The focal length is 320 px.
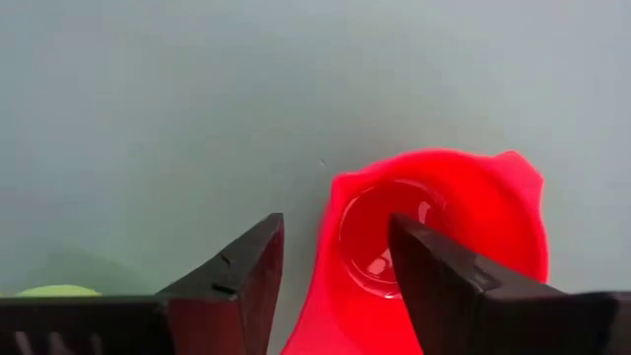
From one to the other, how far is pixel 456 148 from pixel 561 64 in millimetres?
71

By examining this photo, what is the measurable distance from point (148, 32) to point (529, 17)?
0.622ft

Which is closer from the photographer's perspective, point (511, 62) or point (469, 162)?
point (469, 162)

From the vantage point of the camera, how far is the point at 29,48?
147mm

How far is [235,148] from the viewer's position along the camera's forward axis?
0.155 m

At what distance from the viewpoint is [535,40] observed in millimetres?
163

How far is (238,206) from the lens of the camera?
0.156 metres

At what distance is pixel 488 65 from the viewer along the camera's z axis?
162 millimetres

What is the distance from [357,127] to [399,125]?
0.021 m

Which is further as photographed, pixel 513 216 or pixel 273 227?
pixel 513 216

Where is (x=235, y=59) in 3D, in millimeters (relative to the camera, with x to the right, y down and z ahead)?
(-38, -56, 154)

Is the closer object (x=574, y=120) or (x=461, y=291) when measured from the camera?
(x=461, y=291)

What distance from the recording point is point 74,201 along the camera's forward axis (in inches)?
5.93

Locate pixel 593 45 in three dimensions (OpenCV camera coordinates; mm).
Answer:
(144, -68, 165)

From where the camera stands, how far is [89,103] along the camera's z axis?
5.89 inches

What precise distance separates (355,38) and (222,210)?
0.106 meters

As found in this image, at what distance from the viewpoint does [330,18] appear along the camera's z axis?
15.6 centimetres

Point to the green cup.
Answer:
(54, 290)
